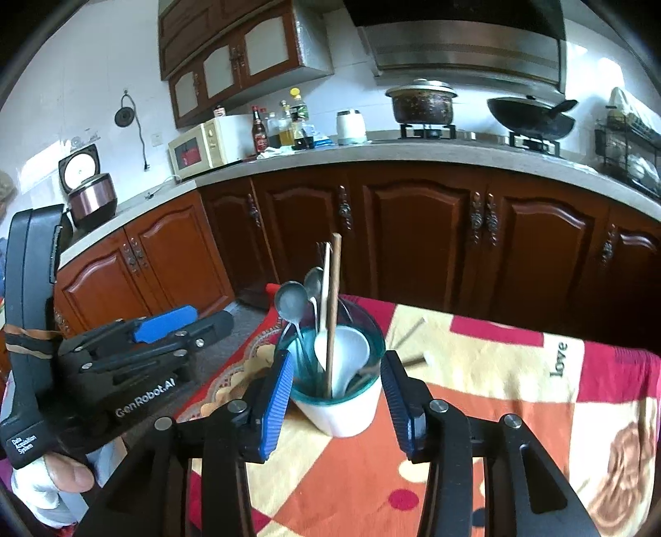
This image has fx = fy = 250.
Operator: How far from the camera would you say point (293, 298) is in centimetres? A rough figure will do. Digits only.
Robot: 28
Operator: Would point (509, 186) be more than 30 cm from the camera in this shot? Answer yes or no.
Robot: Yes
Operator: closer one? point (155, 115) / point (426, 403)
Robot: point (426, 403)
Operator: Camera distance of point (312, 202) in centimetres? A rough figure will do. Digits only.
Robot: 82
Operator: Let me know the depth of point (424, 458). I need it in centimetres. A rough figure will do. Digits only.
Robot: 7
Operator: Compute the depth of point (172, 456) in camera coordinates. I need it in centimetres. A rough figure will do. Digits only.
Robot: 6
